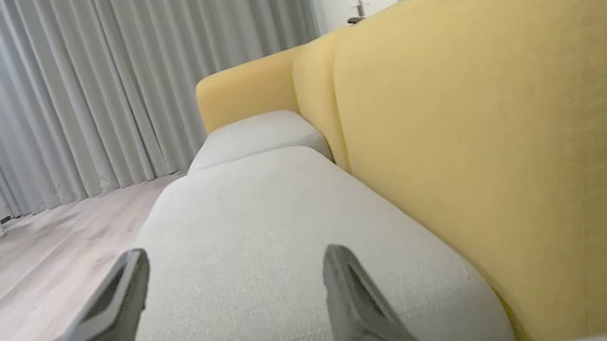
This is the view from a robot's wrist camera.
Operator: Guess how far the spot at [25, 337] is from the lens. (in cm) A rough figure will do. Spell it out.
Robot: one hundred thirty centimetres
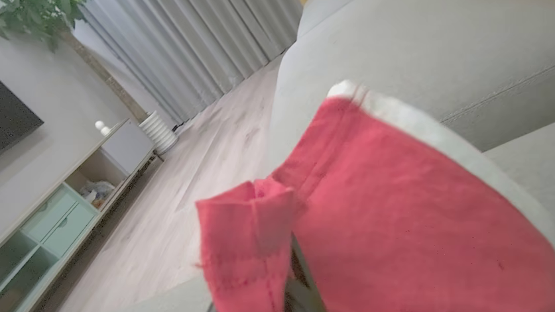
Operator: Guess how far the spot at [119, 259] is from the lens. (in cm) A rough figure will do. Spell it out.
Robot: one hundred seventy-seven centimetres
